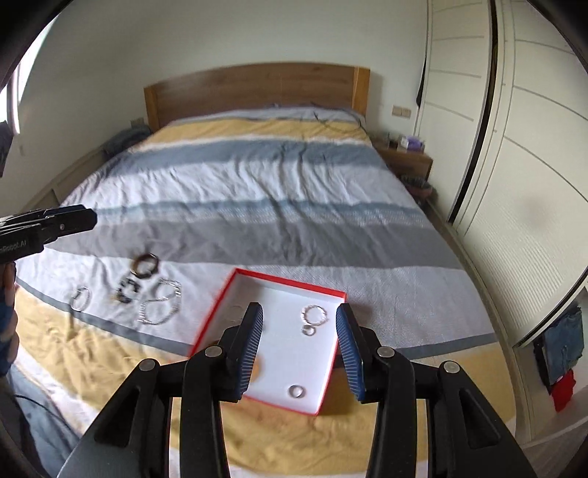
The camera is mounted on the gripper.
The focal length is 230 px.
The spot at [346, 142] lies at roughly 114.9 centimeters from the camera.
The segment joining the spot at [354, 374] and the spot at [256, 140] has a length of 125.7 centimeters.
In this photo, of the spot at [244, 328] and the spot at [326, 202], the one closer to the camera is the spot at [244, 328].
